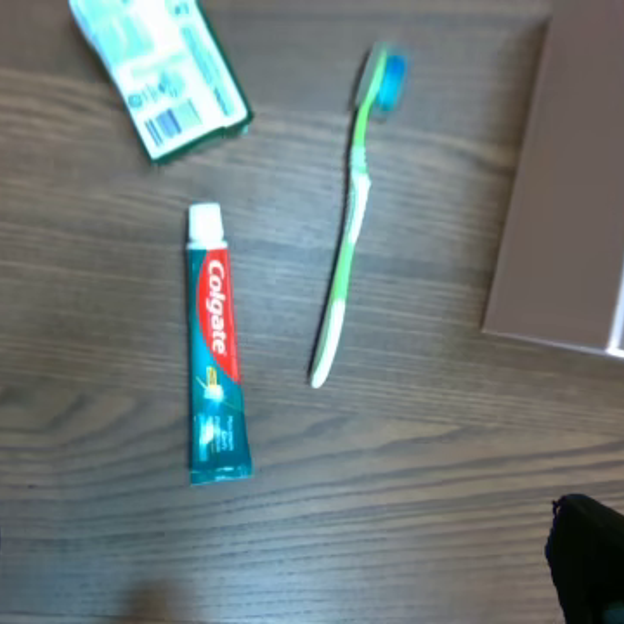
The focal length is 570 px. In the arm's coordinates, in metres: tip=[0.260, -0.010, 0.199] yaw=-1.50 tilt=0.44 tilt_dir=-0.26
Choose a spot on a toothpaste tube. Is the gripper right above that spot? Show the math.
Toothpaste tube: pixel (212, 347)
Going straight down, the gripper lands at: (218, 363)
Error right in the picture ~ -0.003 m
Error up in the picture ~ 0.008 m
Picture right, in the arm's axes = (cos(yaw), sin(yaw)) = (cos(-1.50), sin(-1.50)) = (0.071, -0.997)
Picture up, in the arm's axes = (-sin(yaw), cos(yaw)) = (0.997, 0.071)
Move = error right * picture right + error up * picture up = -0.003 * (0.071, -0.997) + 0.008 * (0.997, 0.071) = (0.008, 0.004) m
New position = tip + move = (0.260, -0.010) + (0.008, 0.004) = (0.268, -0.006) m
Distance to move = sqrt(0.008**2 + 0.004**2) = 0.009 m
Lined up (within 0.02 m)? 0.009 < 0.02, so yes
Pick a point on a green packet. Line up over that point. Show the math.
Green packet: pixel (160, 70)
Going straight down, the gripper lands at: (218, 363)
Error right in the picture ~ -0.029 m
Error up in the picture ~ 0.142 m
Picture right, in the arm's axes = (cos(yaw), sin(yaw)) = (cos(-1.50), sin(-1.50)) = (0.071, -0.997)
Picture up, in the arm's axes = (-sin(yaw), cos(yaw)) = (0.997, 0.071)
Move = error right * picture right + error up * picture up = -0.029 * (0.071, -0.997) + 0.142 * (0.997, 0.071) = (0.140, 0.039) m
New position = tip + move = (0.260, -0.010) + (0.140, 0.039) = (0.400, 0.029) m
Distance to move = sqrt(0.140**2 + 0.039**2) = 0.145 m
Already lined up (within 0.02 m)? 0.145 >= 0.02, so no
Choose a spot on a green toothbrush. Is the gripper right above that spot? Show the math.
Green toothbrush: pixel (349, 219)
Going straight down, the gripper lands at: (218, 363)
Error right in the picture ~ 0.071 m
Error up in the picture ~ 0.076 m
Picture right, in the arm's axes = (cos(yaw), sin(yaw)) = (cos(-1.50), sin(-1.50)) = (0.071, -0.997)
Picture up, in the arm's axes = (-sin(yaw), cos(yaw)) = (0.997, 0.071)
Move = error right * picture right + error up * picture up = 0.071 * (0.071, -0.997) + 0.076 * (0.997, 0.071) = (0.081, -0.065) m
New position = tip + move = (0.260, -0.010) + (0.081, -0.065) = (0.341, -0.075) m
Distance to move = sqrt(0.081**2 + (-0.065)**2) = 0.104 m
Lined up (within 0.02 m)? 0.104 >= 0.02, so no
